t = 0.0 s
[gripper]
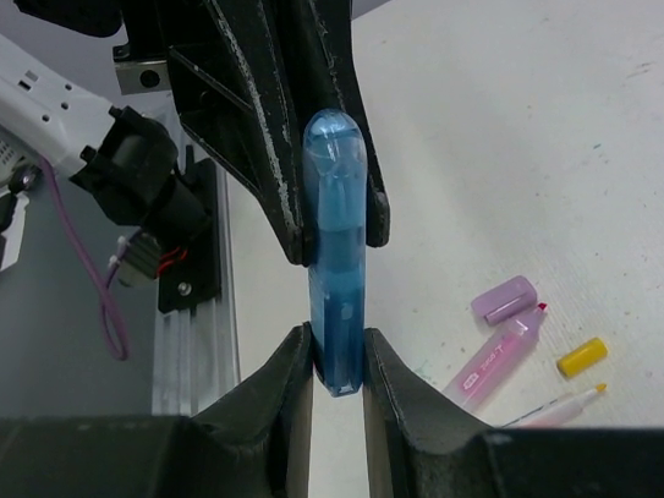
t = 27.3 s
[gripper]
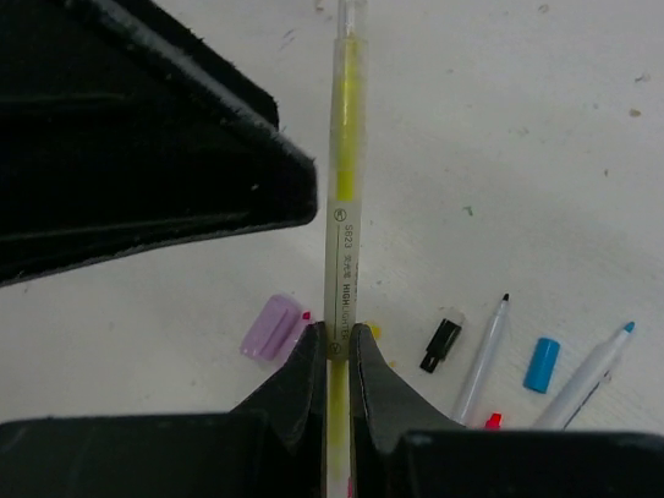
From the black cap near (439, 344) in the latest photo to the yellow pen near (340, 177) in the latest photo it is 18.0 cm.
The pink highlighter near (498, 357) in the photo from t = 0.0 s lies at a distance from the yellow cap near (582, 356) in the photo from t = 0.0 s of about 5.3 cm.
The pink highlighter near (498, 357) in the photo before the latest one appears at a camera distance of 32.1 cm.
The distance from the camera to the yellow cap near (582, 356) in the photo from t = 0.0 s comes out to 30.4 cm.
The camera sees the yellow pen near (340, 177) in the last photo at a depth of 13.5 cm.
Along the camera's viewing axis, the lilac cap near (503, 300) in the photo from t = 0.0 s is 33.7 cm out.
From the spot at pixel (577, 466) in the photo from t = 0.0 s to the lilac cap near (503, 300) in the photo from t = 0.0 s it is 32.4 cm.
